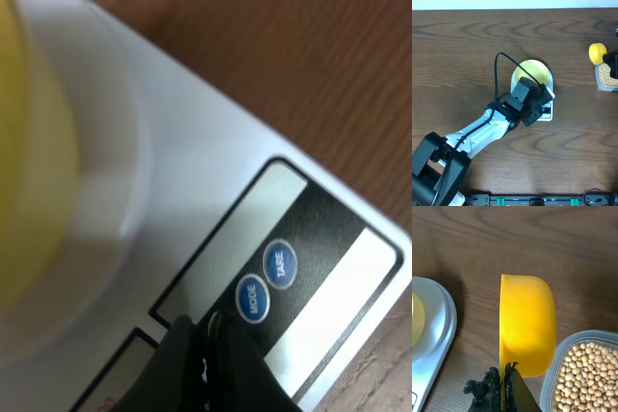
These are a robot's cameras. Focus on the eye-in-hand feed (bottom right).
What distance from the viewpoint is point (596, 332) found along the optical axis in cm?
21.9

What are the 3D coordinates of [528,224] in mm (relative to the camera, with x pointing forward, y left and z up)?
(357, -22, 141)

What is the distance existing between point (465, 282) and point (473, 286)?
0.018 metres

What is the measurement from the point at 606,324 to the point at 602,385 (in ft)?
0.298

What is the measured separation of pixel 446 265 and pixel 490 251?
82 mm

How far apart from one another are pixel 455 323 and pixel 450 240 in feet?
0.543

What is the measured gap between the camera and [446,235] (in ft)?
1.260

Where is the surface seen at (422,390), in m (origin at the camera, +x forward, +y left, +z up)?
(0.282, 0.130, -0.114)

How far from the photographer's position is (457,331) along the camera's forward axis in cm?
32.2

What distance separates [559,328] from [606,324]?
0.194 feet

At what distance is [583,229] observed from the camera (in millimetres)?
335

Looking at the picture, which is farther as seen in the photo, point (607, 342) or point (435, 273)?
point (435, 273)

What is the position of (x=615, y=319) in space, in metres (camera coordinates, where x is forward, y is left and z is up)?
(0.286, -0.129, -0.013)

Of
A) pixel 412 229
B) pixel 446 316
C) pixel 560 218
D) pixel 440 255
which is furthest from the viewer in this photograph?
pixel 412 229

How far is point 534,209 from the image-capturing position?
364mm

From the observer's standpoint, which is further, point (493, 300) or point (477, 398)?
point (493, 300)

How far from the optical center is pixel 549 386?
212 millimetres

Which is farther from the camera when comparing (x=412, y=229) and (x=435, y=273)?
(x=412, y=229)

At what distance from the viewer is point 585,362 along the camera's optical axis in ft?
0.739

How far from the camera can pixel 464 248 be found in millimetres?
367

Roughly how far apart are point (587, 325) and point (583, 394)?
0.099 m

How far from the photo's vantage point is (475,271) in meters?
0.349

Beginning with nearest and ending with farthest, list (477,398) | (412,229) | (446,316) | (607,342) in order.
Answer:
(477,398), (607,342), (446,316), (412,229)
